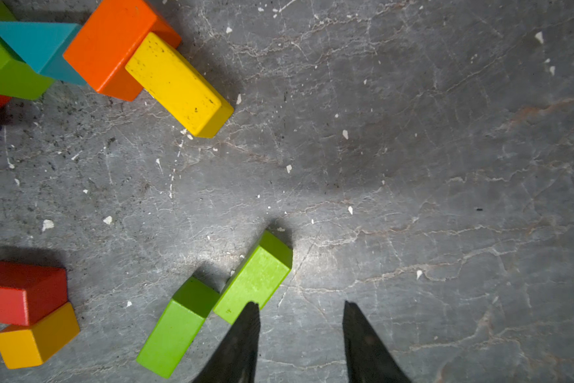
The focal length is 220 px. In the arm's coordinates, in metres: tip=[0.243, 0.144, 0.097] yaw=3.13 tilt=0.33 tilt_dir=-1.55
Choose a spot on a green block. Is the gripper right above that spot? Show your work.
Green block: pixel (264, 269)
Spot straight below the gripper: (308, 235)
Gap right in the picture: about -0.031 m
Gap up in the picture: about -0.013 m
Picture right, in the arm's axes = (cos(yaw), sin(yaw)) = (cos(3.13), sin(3.13)) = (-1.000, 0.012)
Picture up, in the arm's axes = (-sin(yaw), cos(yaw)) = (-0.012, -1.000)
Move = gap right * picture right + gap up * picture up = -0.031 * (-1.000, 0.012) + (-0.013) * (-0.012, -1.000) = (0.031, 0.013) m
Goal = tip + move = (0.243, 0.144) + (0.031, 0.013) = (0.274, 0.157) m
Length of the move = sqrt(0.031^2 + 0.013^2) = 0.034 m
Lined up (within 0.02 m)? 0.034 >= 0.02, so no
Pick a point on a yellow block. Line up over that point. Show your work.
Yellow block: pixel (159, 68)
Spot straight below the gripper: (308, 235)
Gap right in the picture: about -0.094 m
Gap up in the picture: about 0.112 m
Picture right, in the arm's axes = (cos(yaw), sin(yaw)) = (cos(3.13), sin(3.13)) = (-1.000, 0.012)
Picture up, in the arm's axes = (-sin(yaw), cos(yaw)) = (-0.012, -1.000)
Move = gap right * picture right + gap up * picture up = -0.094 * (-1.000, 0.012) + 0.112 * (-0.012, -1.000) = (0.093, -0.113) m
Goal = tip + move = (0.243, 0.144) + (0.093, -0.113) = (0.336, 0.031) m
Length of the move = sqrt(0.093^2 + (-0.113)^2) = 0.146 m
Lined up before the move (within 0.02 m)? 0.146 >= 0.02, so no
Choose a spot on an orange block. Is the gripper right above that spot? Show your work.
Orange block: pixel (102, 48)
Spot straight below the gripper: (308, 235)
Gap right in the picture: about -0.127 m
Gap up in the picture: about 0.122 m
Picture right, in the arm's axes = (cos(yaw), sin(yaw)) = (cos(3.13), sin(3.13)) = (-1.000, 0.012)
Picture up, in the arm's axes = (-sin(yaw), cos(yaw)) = (-0.012, -1.000)
Move = gap right * picture right + gap up * picture up = -0.127 * (-1.000, 0.012) + 0.122 * (-0.012, -1.000) = (0.126, -0.124) m
Goal = tip + move = (0.243, 0.144) + (0.126, -0.124) = (0.369, 0.020) m
Length of the move = sqrt(0.126^2 + (-0.124)^2) = 0.177 m
Lined up (within 0.02 m)? 0.177 >= 0.02, so no
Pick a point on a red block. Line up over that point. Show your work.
Red block: pixel (44, 294)
Spot straight below the gripper: (308, 235)
Gap right in the picture: about -0.210 m
Gap up in the picture: about -0.042 m
Picture right, in the arm's axes = (cos(yaw), sin(yaw)) = (cos(3.13), sin(3.13)) = (-1.000, 0.012)
Picture up, in the arm's axes = (-sin(yaw), cos(yaw)) = (-0.012, -1.000)
Move = gap right * picture right + gap up * picture up = -0.210 * (-1.000, 0.012) + (-0.042) * (-0.012, -1.000) = (0.211, 0.039) m
Goal = tip + move = (0.243, 0.144) + (0.211, 0.039) = (0.454, 0.183) m
Length of the move = sqrt(0.211^2 + 0.039^2) = 0.215 m
Lined up before the move (within 0.02 m)? 0.215 >= 0.02, so no
